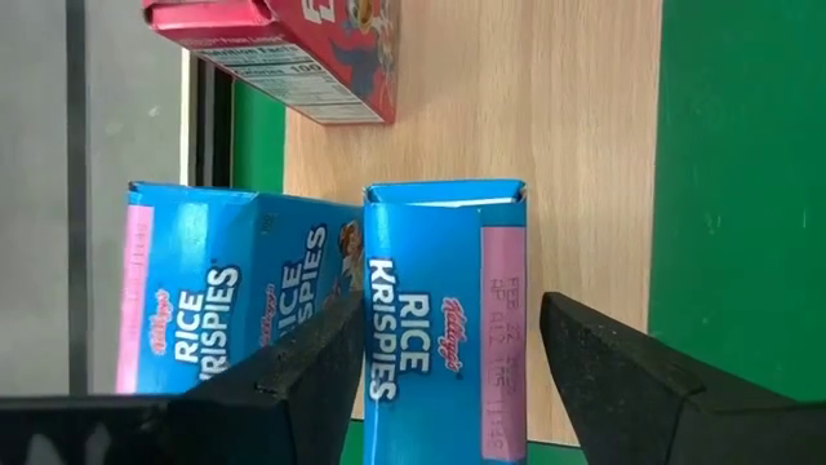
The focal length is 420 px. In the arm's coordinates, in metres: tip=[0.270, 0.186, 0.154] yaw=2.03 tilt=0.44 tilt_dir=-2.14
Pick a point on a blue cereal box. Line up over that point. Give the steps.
Blue cereal box: pixel (445, 225)
Where the gripper would land: (455, 309)
Offset right in the picture ≈ 0.000 m
Offset up in the picture ≈ 0.021 m
Picture right, in the arm's axes = (cos(yaw), sin(yaw)) = (cos(2.03), sin(2.03)) = (-0.443, 0.896)
Picture up, in the arm's axes = (-sin(yaw), cos(yaw)) = (-0.896, -0.443)
Move = offset right * picture right + offset up * picture up = 0.000 * (-0.443, 0.896) + 0.021 * (-0.896, -0.443) = (-0.019, -0.009) m
Goal = tip + move = (0.270, 0.186) + (-0.019, -0.009) = (0.251, 0.177) m
Distance to move = sqrt((-0.019)^2 + (-0.009)^2) = 0.021 m
Lined up before the move (within 0.02 m)? 0.021 >= 0.02, so no
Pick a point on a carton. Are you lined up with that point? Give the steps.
Carton: pixel (307, 49)
Where the gripper would land: (455, 309)
Offset right in the picture ≈ -0.047 m
Offset up in the picture ≈ 0.077 m
Picture right, in the arm's axes = (cos(yaw), sin(yaw)) = (cos(2.03), sin(2.03)) = (-0.443, 0.896)
Picture up, in the arm's axes = (-sin(yaw), cos(yaw)) = (-0.896, -0.443)
Move = offset right * picture right + offset up * picture up = -0.047 * (-0.443, 0.896) + 0.077 * (-0.896, -0.443) = (-0.048, -0.076) m
Goal = tip + move = (0.270, 0.186) + (-0.048, -0.076) = (0.222, 0.110) m
Distance to move = sqrt((-0.048)^2 + (-0.076)^2) = 0.090 m
Lined up (within 0.02 m)? 0.090 >= 0.02, so no
